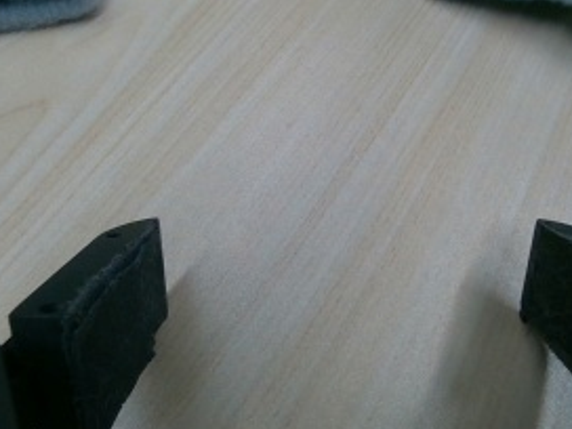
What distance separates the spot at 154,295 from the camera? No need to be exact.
9 centimeters
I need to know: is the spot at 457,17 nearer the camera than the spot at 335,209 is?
no
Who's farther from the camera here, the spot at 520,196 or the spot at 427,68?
the spot at 427,68
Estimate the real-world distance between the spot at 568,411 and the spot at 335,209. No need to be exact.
7 centimeters
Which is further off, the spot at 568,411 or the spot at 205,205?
the spot at 205,205
